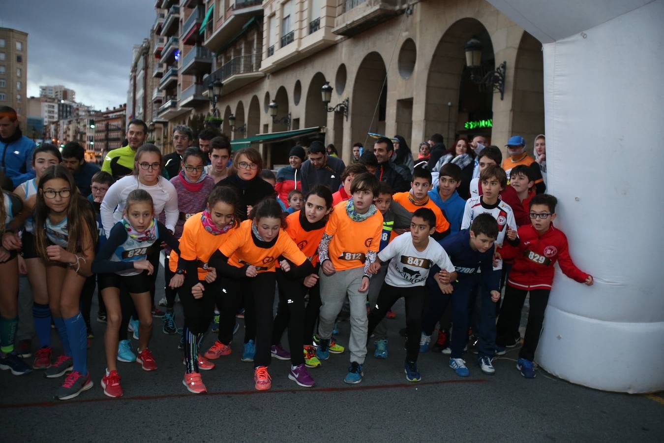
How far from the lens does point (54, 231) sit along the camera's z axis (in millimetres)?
3900

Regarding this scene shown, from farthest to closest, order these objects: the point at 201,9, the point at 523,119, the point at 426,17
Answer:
the point at 201,9
the point at 426,17
the point at 523,119

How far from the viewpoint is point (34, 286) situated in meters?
4.12

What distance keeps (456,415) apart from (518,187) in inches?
112

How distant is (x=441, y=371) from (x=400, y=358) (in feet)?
1.54

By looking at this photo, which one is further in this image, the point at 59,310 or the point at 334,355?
the point at 334,355

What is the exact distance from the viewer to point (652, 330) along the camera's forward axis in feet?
13.6

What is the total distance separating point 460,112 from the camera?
17.0 metres

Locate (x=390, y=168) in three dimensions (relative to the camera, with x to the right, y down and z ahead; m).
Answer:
(0.82, -0.73, 6.82)

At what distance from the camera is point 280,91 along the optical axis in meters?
26.8

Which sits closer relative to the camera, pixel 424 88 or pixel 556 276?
pixel 556 276

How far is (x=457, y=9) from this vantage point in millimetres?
13305

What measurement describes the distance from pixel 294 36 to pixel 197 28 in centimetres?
2430

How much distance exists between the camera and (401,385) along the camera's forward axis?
163 inches

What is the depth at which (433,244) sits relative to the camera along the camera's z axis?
14.4 ft

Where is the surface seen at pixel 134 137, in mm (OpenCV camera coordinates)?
(-2466, -1047, 6133)

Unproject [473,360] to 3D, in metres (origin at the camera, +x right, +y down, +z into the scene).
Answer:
(1.38, 1.35, 4.79)

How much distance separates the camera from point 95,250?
4039 millimetres

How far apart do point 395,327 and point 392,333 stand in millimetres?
269

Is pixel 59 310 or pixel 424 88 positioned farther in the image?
pixel 424 88

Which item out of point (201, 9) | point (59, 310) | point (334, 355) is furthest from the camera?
point (201, 9)

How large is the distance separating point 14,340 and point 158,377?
4.42ft

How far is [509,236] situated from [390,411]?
80.7 inches
